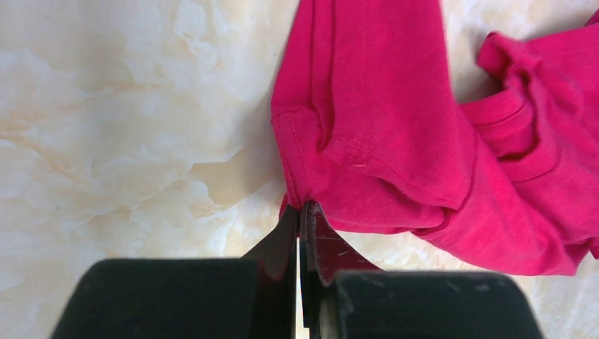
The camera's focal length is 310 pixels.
(1) How far back from the lens is the red T-shirt at (382, 141)?
(a) 160 millimeters (b) 79 millimeters (c) 39 millimeters (d) 19 millimeters
Solution: a
(2) How far back from the lens is the surface at (542, 242)?
(a) 386 millimeters (b) 147 millimeters (c) 238 millimeters (d) 626 millimeters
Solution: c
(3) How far back from the lens is the surface at (469, 231)?
(a) 195 millimeters (b) 100 millimeters
Solution: a
